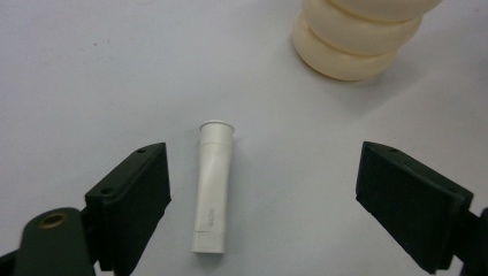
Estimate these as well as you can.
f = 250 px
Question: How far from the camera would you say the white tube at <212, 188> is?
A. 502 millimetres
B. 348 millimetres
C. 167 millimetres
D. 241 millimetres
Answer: C

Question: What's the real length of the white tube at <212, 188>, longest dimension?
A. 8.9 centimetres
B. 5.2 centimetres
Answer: A

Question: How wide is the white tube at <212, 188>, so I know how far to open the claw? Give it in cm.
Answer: 1.9 centimetres.

